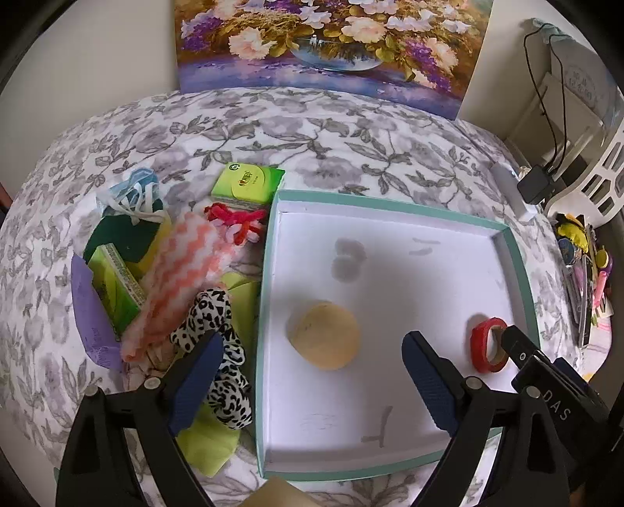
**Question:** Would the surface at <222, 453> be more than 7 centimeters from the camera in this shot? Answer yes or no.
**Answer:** yes

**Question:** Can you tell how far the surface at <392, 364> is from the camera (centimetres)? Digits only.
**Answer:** 18.1

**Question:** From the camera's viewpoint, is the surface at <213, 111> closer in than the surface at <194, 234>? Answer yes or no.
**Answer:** no

